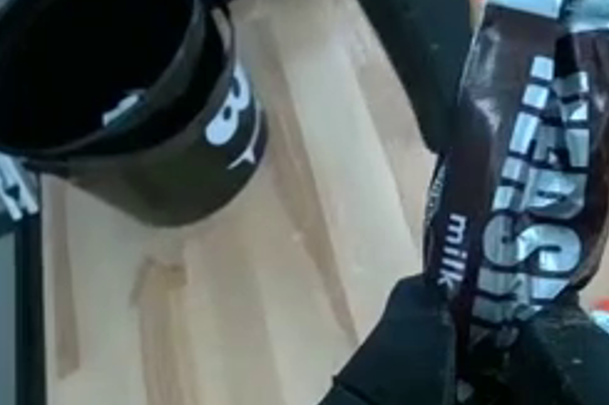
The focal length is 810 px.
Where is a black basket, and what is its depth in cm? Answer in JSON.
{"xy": [113, 75], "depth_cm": 50.6}
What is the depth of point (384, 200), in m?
0.461
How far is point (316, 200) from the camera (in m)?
0.475
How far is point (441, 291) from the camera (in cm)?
9.9
